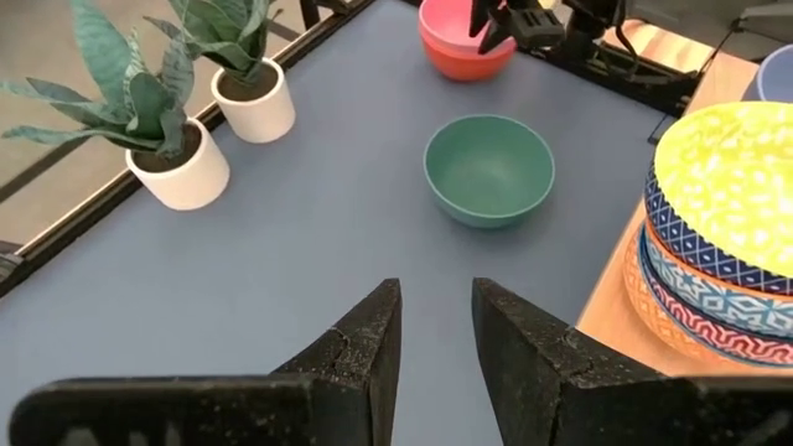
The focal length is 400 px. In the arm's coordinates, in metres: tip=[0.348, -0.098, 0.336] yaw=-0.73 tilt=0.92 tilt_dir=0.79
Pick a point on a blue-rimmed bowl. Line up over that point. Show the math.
Blue-rimmed bowl: at (684, 242)
Spot straight below the gripper: (388, 429)
Offset right in the picture ≈ 0.141 m
Offset up in the picture ≈ 0.060 m
Picture right, in the arm's axes = (cos(yaw), sin(yaw)) = (cos(-0.73), sin(-0.73)) = (0.745, -0.667)
Picture up, in the arm's axes = (-sin(yaw), cos(yaw)) = (0.667, 0.745)
Move = offset right × picture right + offset up × picture up = 0.141 × (0.745, -0.667) + 0.060 × (0.667, 0.745) = (0.145, -0.049) m
New position = tip + move = (0.348, -0.098) + (0.145, -0.049) = (0.493, -0.147) m
Length of the move = √(0.145² + (-0.049)²) = 0.153 m
Already lined up (within 0.02 m)? 0.153 ≥ 0.02, so no
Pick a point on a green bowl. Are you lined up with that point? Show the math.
Green bowl: at (488, 159)
Spot straight below the gripper: (388, 429)
Offset right in the picture ≈ 0.126 m
Offset up in the picture ≈ 0.315 m
Picture right, in the arm's axes = (cos(yaw), sin(yaw)) = (cos(-0.73), sin(-0.73)) = (0.745, -0.667)
Picture up, in the arm's axes = (-sin(yaw), cos(yaw)) = (0.667, 0.745)
Move = offset right × picture right + offset up × picture up = 0.126 × (0.745, -0.667) + 0.315 × (0.667, 0.745) = (0.304, 0.151) m
New position = tip + move = (0.348, -0.098) + (0.304, 0.151) = (0.652, 0.053) m
Length of the move = √(0.304² + 0.151²) = 0.339 m
Lined up (within 0.02 m)? 0.339 ≥ 0.02, so no
